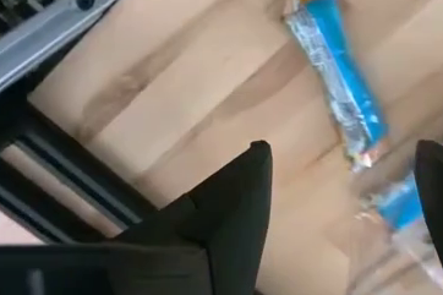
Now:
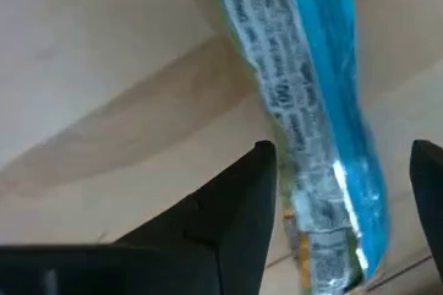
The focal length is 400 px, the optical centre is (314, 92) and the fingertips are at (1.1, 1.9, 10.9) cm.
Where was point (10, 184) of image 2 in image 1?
[217, 116]
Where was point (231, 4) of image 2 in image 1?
[293, 27]
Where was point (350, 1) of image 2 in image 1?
[338, 19]
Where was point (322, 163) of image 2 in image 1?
[339, 88]
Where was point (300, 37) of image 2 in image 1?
[319, 34]
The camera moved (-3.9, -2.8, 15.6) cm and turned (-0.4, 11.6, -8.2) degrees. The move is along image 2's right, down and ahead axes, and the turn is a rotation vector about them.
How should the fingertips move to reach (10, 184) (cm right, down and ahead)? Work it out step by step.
In image 1: (217, 116)
Lens distortion: small
Without the rotation = (217, 116) rotated by (0.4, -11.6, 8.2) degrees = (123, 94)
Parallax in x = 123 - 10 = 113 px
Pixels from centre = 123 - 314 = -191 px
Depth = (focal length × move right - pixels from centre × move ahead) / parallax = (400 × (-3.9) - (-191) × 15.6) / 113 = (-1560 - (-2979.6)) / 113 = 1419.6 / 113 = 12.6 cm
Right of the camera = (x - centre x) × depth / focal length = (10 - 314) × 12.6 / 400 = -9.6 cm
Down from the camera = (y - centre y) × depth / focal length = (184 - 92) × 12.6 / 400 = 2.9 cm
From the fingertips = (right, down, depth) - fingertips = (-9.6, 2.9, 12.6) - (1.1, 1.9, 10.9) = (-10.7, 1.0, 1.7) cm
If I closed now, would that point be between the fingertips? no
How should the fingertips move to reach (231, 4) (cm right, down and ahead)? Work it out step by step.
In image 1: (293, 27)
Lens distortion: small, but there's too little parallax to triangulate reliably
Depth ≈ 9.1 cm
Right of the camera = (x - centre x) × depth / focal length = (231 - 314) × 9.1 / 400 = -1.9 cm
Down from the camera = (y - centre y) × depth / focal length = (4 - 92) × 9.1 / 400 = -2.0 cm
From the fingertips = (right, down, depth) - fingertips = (-1.9, -2.0, 9.1) - (1.1, 1.9, 10.9) = (-3.0, -3.9, -1.8) cm
If I closed now, would that point be between the fingertips? no
